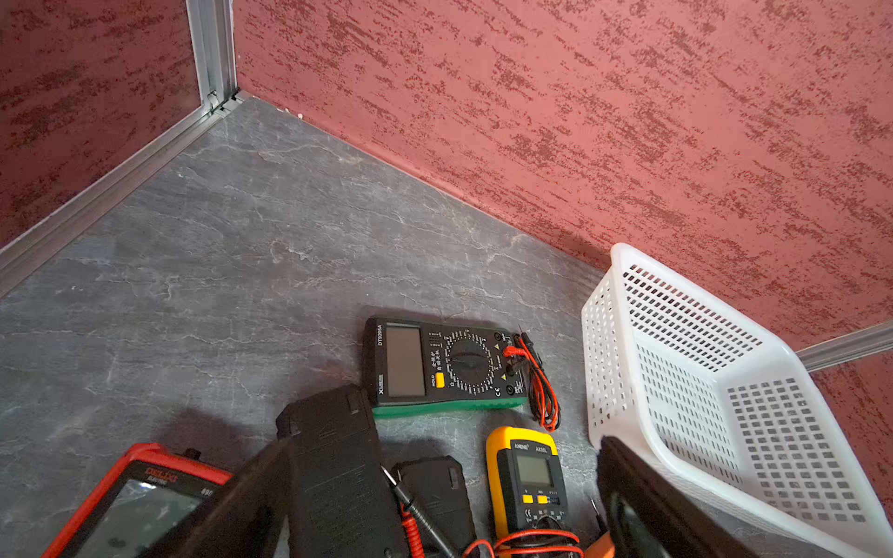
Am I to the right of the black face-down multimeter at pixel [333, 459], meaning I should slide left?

yes

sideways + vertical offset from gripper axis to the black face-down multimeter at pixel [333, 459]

left by 0.074 m, down by 0.111 m

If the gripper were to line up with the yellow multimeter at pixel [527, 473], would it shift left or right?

right

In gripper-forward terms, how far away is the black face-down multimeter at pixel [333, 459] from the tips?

0.075 m

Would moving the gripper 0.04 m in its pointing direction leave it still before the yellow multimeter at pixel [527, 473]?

yes

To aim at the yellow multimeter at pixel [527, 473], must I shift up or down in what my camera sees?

down

